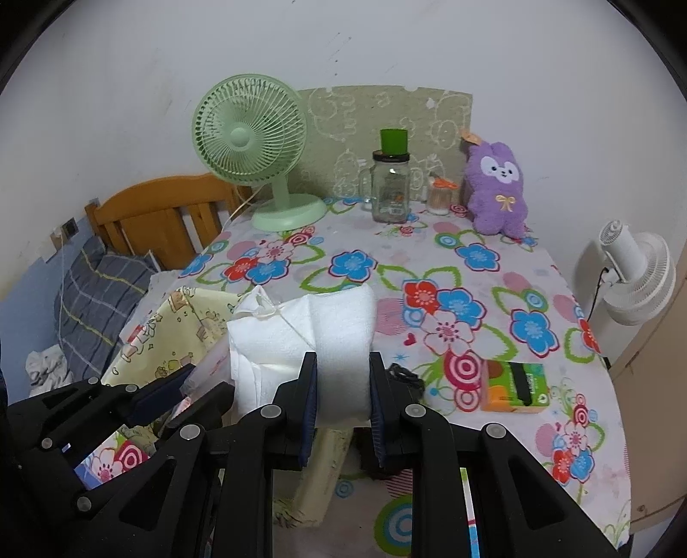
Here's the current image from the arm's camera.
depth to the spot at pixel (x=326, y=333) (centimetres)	12.6
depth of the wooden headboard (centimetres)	74.0
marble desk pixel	marble desk not found
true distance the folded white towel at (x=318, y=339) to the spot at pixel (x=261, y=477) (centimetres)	7.8
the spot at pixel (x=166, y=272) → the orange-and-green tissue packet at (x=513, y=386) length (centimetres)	80.6
